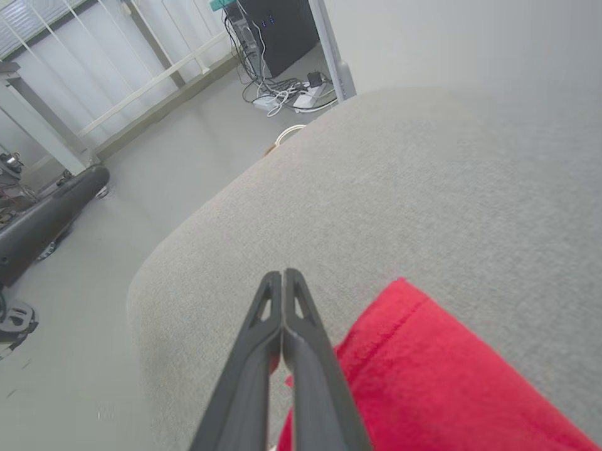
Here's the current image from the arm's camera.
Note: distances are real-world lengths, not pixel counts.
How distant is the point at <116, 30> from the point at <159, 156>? Approximately 99.6 cm
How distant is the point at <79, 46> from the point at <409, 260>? Approximately 272.3 cm
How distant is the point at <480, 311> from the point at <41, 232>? Approximately 25.4 cm
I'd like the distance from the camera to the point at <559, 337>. Approximately 16.1 cm
